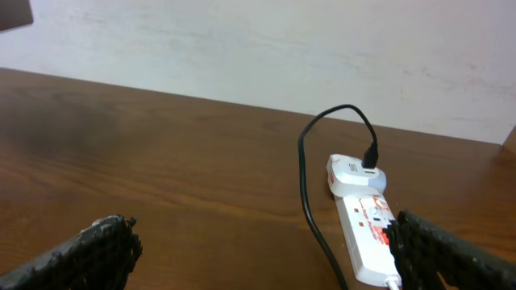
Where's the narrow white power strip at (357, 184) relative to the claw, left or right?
I'd say right.
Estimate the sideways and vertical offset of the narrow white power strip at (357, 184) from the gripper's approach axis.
Move the gripper 132 millimetres to the right and 118 millimetres down.
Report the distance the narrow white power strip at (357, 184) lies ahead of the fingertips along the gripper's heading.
Approx. 218 millimetres.
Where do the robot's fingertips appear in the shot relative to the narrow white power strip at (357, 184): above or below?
In the shot, the robot's fingertips are below the narrow white power strip at (357, 184).
